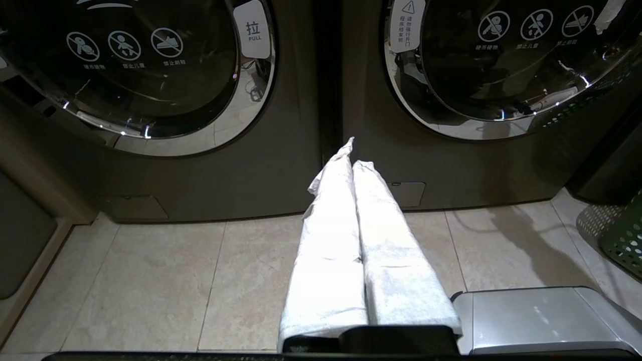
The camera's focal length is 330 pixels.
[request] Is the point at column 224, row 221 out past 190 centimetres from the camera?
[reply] No.
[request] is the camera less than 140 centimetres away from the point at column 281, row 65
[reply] Yes.
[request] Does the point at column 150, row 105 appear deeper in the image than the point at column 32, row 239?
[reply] No.
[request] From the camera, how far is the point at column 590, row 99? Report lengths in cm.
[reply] Looks like 70.2 centimetres.
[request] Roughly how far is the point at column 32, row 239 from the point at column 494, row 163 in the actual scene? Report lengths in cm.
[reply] roughly 129.1 centimetres
